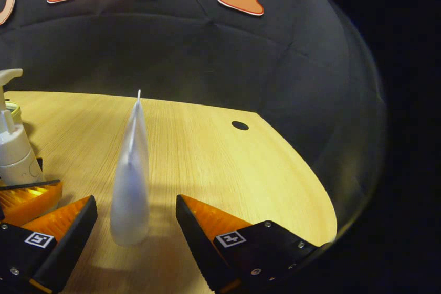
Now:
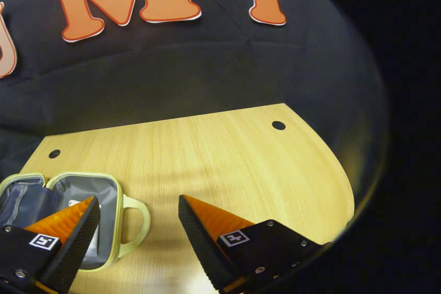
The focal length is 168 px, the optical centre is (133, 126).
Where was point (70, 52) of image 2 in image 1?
[47, 11]
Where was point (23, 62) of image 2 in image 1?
[14, 16]
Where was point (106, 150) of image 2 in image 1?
[38, 105]
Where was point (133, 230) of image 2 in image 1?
out of view
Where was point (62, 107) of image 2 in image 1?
[25, 61]
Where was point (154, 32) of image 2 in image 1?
[114, 1]
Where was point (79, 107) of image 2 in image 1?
[37, 63]
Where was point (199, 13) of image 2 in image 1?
out of view
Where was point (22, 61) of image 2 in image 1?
[14, 15]
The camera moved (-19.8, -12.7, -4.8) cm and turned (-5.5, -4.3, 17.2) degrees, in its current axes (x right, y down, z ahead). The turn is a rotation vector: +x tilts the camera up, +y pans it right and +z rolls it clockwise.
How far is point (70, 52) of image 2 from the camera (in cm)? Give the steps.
In image 1: (47, 11)
Lens distortion: too large to triangulate
Depth ~ 41.0 cm
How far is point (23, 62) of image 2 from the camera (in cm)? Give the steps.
In image 1: (14, 16)
Lens distortion: too large to triangulate
Depth ~ 42.7 cm
